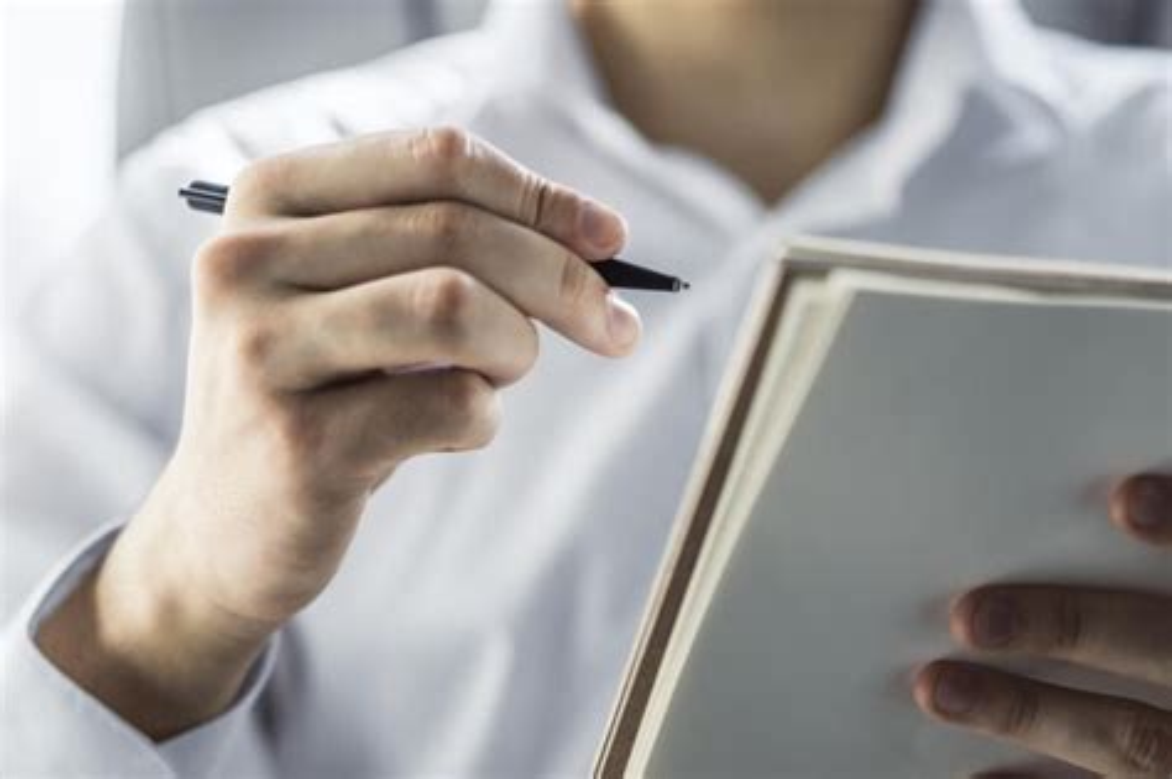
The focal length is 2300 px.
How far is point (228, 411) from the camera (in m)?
0.619
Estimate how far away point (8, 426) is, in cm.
84.0
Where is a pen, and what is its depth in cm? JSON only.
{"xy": [609, 265], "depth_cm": 59.7}
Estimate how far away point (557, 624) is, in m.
0.845
